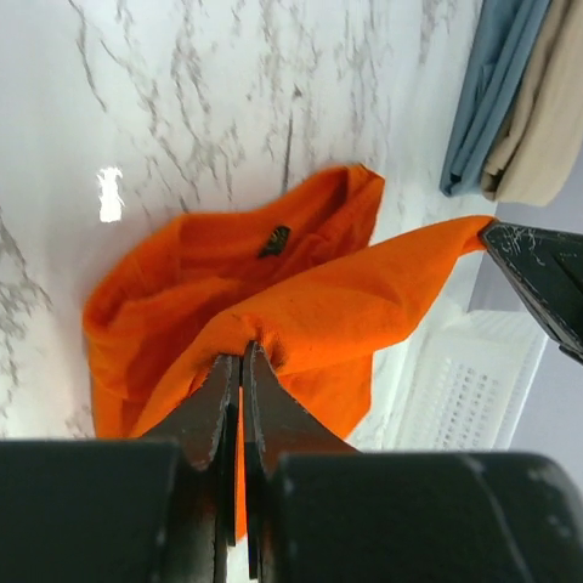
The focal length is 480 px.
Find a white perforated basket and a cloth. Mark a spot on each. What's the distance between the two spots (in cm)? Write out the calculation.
White perforated basket: pixel (475, 367), depth ≈ 51.2 cm
Cloth: pixel (510, 23), depth ≈ 39.4 cm
Gap across the image ≈ 30.7 cm
Depth gap = 51.2 - 39.4 = 11.8 cm
Total distance = √(gap across the image² + depth gap²) = √(30.7² + 11.8²) = 32.9 cm
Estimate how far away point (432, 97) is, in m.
0.371
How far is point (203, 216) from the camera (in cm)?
21.0
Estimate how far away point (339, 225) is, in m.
0.275
